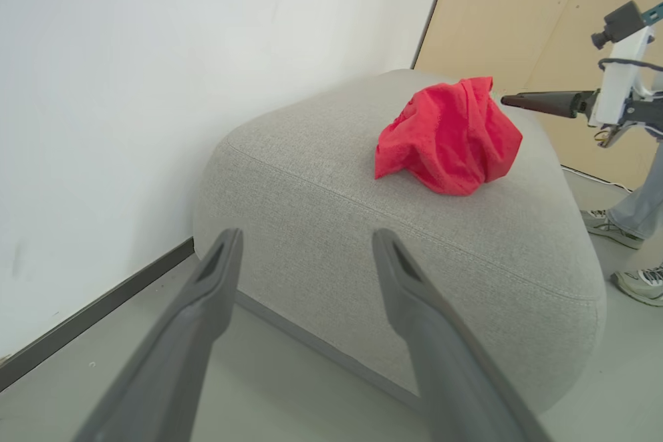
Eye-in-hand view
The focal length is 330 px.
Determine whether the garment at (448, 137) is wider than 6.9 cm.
Yes.
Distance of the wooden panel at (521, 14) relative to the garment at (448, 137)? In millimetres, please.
1752 mm.
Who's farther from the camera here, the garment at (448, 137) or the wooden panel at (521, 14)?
The wooden panel.
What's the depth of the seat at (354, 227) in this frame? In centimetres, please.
38.3 cm.
